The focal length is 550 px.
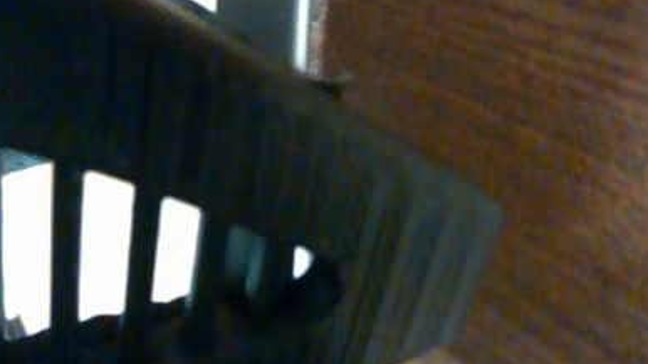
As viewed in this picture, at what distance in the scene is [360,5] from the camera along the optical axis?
0.099 m

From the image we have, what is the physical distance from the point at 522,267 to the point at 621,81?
0.029 meters

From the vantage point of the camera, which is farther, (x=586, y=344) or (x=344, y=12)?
(x=344, y=12)

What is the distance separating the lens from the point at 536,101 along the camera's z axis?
0.079 m

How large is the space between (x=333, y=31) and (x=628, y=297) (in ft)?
0.212

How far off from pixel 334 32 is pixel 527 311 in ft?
0.192

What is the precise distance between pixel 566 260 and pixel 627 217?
0.033 ft

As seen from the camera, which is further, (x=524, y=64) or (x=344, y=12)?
(x=344, y=12)

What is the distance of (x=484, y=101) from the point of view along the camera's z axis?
0.278 feet

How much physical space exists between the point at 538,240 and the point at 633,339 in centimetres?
1.6

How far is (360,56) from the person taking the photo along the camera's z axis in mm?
101

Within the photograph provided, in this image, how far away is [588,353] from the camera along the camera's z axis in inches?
3.10

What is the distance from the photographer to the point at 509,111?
0.269ft

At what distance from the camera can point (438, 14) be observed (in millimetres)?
88

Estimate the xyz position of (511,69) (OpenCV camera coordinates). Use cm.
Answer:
(2.6, -1.6, 8.1)

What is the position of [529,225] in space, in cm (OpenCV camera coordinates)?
(2.9, 0.6, 8.2)

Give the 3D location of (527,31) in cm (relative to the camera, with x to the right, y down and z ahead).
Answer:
(2.7, -2.1, 7.9)

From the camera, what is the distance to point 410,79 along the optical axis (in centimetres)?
9.4

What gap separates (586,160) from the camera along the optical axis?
76mm
